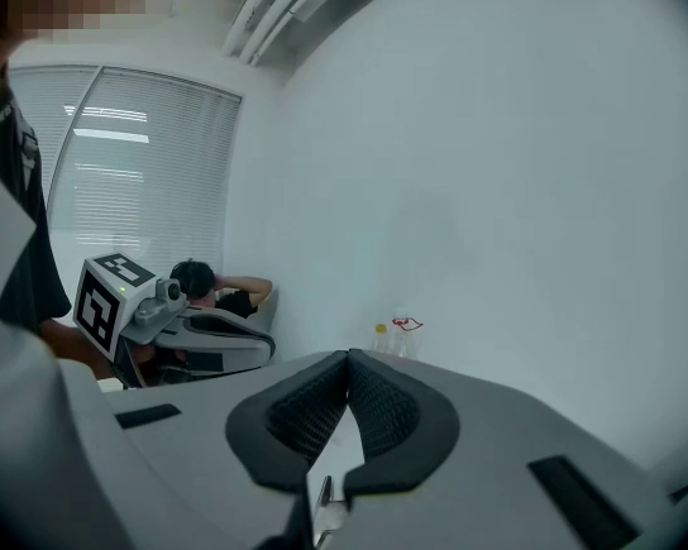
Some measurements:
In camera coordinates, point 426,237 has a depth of 43 centimeters.
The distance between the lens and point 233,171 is 110 centimeters.
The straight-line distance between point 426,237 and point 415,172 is 17 centimeters.
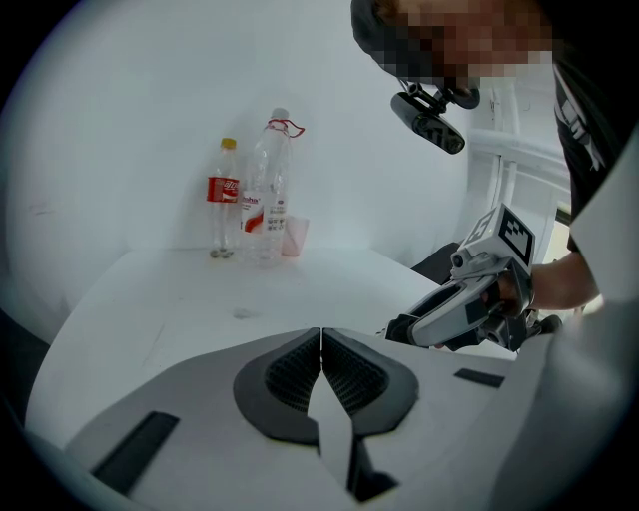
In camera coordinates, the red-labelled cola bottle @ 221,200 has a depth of 25 centimeters.
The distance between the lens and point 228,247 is 31 centimeters.
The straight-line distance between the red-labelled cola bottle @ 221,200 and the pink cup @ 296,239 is 19 centimeters.
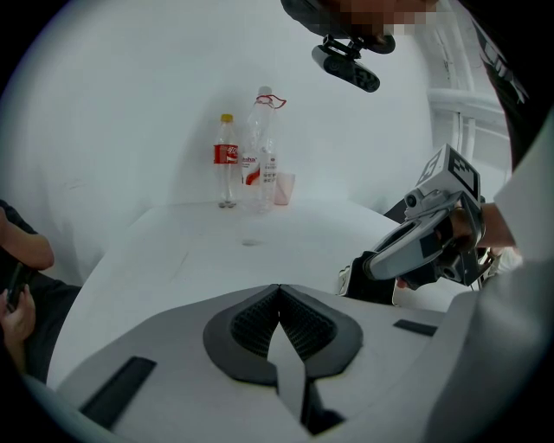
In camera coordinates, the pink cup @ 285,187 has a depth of 40 centimeters.
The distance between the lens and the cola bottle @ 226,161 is 29 centimeters.
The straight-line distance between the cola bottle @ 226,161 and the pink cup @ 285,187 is 19 centimeters.
